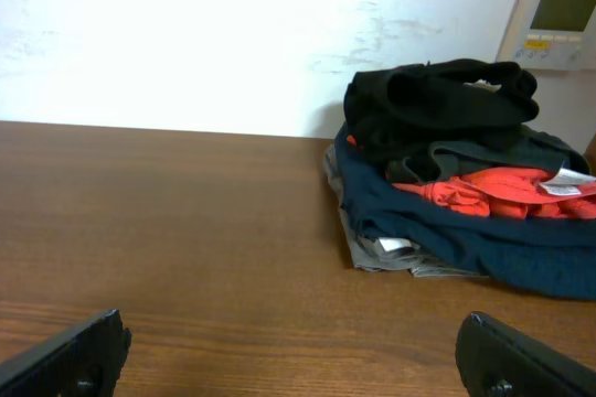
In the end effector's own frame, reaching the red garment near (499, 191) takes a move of 20.0cm to the right, 6.7cm down and 24.6cm forward.
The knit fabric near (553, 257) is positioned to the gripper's right.
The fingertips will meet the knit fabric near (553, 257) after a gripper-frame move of 23.6cm to the right, 11.2cm down and 20.0cm forward.
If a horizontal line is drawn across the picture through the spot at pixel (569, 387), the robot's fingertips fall above it.
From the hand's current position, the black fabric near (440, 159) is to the right.
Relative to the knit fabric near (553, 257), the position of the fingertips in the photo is lower.
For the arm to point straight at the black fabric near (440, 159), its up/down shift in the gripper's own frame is 4.0cm down.
